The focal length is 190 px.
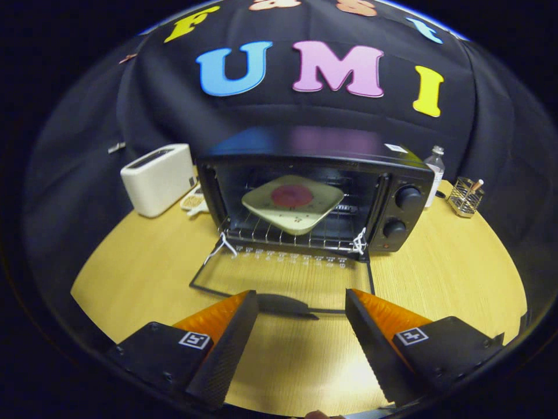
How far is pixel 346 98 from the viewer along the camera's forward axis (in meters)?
0.573

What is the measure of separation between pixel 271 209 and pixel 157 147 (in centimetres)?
80.3

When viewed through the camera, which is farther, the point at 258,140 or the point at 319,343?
the point at 258,140

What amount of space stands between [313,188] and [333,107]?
1.686ft

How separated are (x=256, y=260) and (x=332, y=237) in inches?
5.27

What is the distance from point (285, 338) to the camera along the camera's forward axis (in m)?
0.189

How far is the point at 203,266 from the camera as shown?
30.0 centimetres

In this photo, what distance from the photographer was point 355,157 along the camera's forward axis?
0.204 meters

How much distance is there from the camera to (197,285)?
0.265m

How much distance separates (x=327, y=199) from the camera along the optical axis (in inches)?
11.65

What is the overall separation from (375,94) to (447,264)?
70.4 centimetres

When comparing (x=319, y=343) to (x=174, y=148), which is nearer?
(x=319, y=343)

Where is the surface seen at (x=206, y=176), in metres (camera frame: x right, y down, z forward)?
(-0.103, -0.053, 0.253)

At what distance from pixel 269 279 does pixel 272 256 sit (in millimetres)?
50

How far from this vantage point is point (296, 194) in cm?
31.4

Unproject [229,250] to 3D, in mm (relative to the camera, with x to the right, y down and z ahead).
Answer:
(-93, 85, 337)

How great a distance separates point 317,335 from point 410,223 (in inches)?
8.70

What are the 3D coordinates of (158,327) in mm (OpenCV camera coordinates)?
(-66, 69, 65)

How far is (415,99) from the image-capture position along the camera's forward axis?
1.634 feet

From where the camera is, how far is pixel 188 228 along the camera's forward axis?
40.7 centimetres

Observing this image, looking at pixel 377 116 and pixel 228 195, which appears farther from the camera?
pixel 377 116

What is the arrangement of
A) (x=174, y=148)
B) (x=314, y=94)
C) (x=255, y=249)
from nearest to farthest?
(x=255, y=249), (x=174, y=148), (x=314, y=94)

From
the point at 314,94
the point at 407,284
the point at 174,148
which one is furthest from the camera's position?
the point at 314,94
